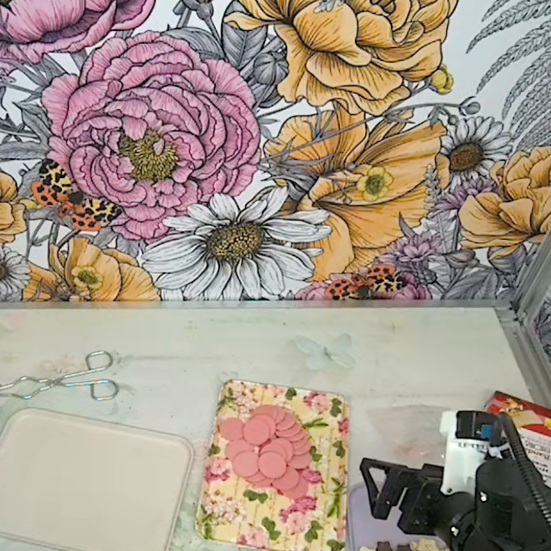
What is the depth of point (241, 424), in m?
1.058
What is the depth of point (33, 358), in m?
1.161
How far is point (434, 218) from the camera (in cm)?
113.9
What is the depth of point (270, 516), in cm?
95.6
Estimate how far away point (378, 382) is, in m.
1.137
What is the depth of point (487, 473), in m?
0.613
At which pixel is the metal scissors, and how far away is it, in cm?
(96, 364), 115.6 cm
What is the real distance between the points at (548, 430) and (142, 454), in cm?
63.1
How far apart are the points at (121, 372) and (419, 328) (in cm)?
55.9
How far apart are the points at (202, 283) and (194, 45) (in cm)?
44.8
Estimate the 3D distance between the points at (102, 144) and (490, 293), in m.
0.794
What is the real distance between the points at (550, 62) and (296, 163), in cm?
37.9
